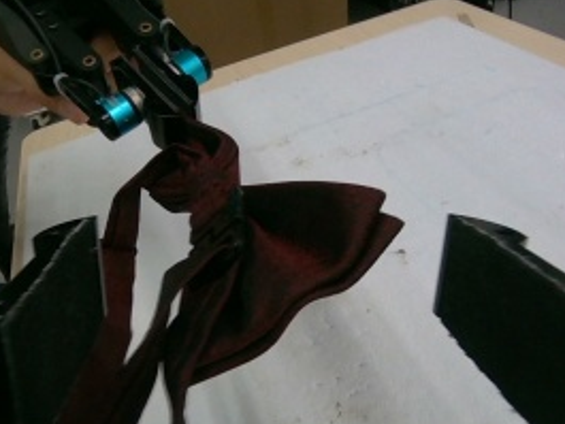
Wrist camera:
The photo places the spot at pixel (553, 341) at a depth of three inches.
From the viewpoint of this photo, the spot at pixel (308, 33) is seventy-eight inches away.
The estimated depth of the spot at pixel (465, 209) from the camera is thirteen inches.
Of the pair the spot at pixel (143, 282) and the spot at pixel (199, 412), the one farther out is the spot at pixel (143, 282).
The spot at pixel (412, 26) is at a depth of twenty-three inches.
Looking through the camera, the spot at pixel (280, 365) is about ten inches away.
